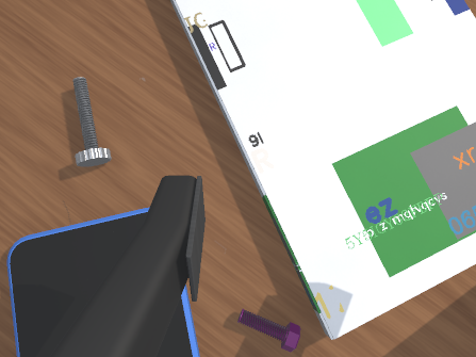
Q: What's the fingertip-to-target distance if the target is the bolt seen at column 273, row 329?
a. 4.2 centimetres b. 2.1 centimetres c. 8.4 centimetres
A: c
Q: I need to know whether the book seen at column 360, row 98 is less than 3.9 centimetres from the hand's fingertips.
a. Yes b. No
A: b
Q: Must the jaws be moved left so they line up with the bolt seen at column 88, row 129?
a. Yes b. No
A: a
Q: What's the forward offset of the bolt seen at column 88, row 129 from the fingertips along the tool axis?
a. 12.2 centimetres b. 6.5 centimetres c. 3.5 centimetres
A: b
